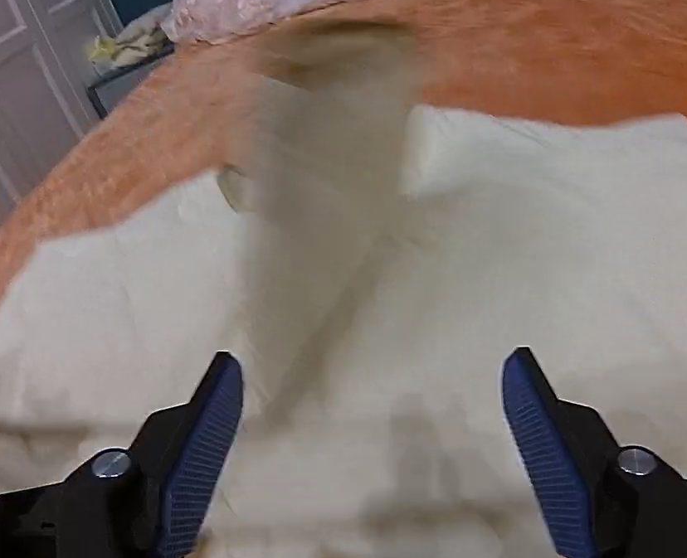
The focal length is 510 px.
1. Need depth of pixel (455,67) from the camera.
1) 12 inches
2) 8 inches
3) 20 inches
3
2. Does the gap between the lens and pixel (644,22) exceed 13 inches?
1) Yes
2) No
1
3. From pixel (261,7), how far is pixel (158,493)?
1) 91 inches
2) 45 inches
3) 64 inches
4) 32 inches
2
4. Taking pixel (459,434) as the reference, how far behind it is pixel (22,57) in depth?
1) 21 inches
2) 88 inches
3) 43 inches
3
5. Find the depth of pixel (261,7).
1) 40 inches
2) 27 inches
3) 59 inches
1
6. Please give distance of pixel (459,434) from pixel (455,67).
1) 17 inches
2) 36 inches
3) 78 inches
1
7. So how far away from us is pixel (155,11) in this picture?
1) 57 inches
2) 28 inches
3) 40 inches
1
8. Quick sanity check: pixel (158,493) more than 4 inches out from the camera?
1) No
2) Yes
1
